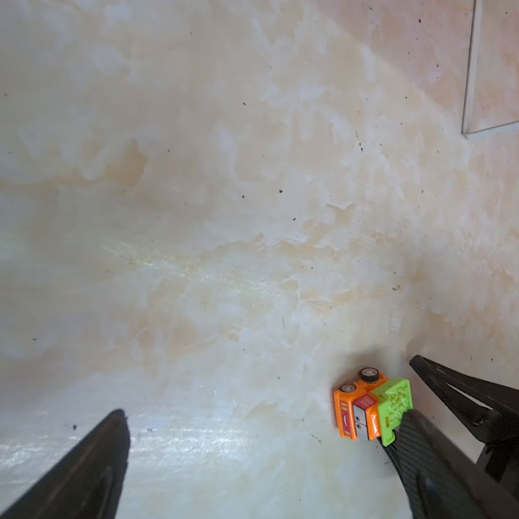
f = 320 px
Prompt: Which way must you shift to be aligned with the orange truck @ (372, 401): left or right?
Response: Right.

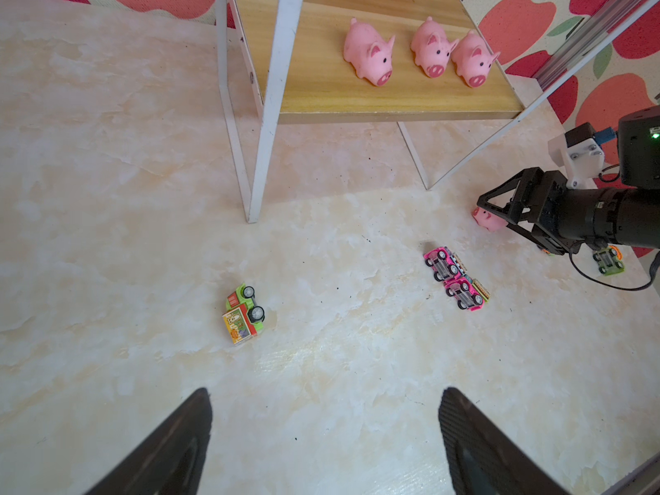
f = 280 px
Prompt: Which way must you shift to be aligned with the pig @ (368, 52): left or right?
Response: Right.

